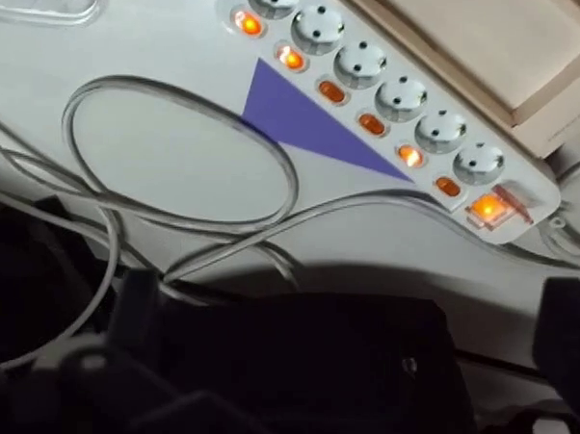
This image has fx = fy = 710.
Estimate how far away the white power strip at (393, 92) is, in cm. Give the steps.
True size ~ 7.3 cm
Endpoints: (358, 136), (418, 63)
Size in pixels = sqrt((418 - 358)**2 + (136 - 63)**2) = 94 px
Distance from the camera = focal length * true size / size in pixels = 710 * 7.3 / 94 = 55.1 cm
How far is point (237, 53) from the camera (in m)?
0.59
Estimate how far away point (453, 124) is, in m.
0.56
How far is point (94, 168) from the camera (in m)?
0.68
